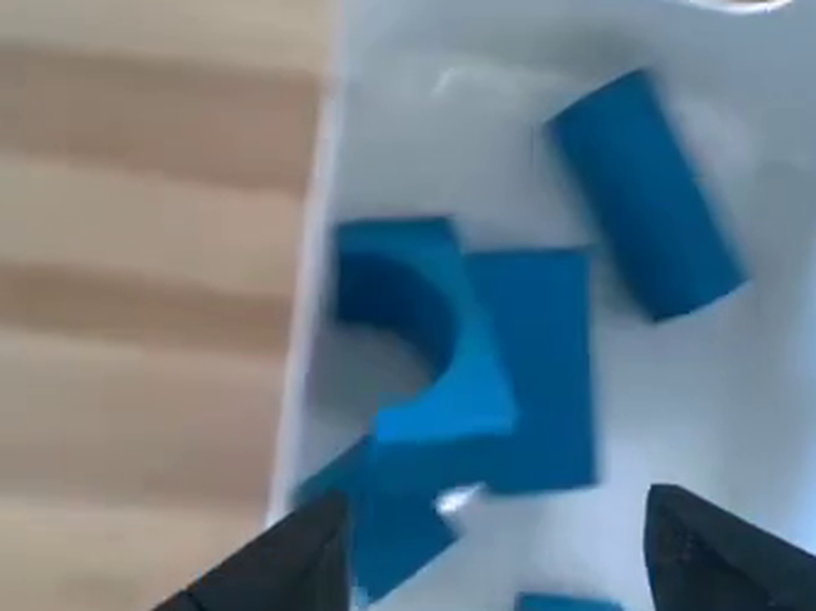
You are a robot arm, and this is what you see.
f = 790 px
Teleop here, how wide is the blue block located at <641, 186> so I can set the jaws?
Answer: Around 3 cm across.
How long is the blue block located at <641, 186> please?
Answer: Probably 6 cm.
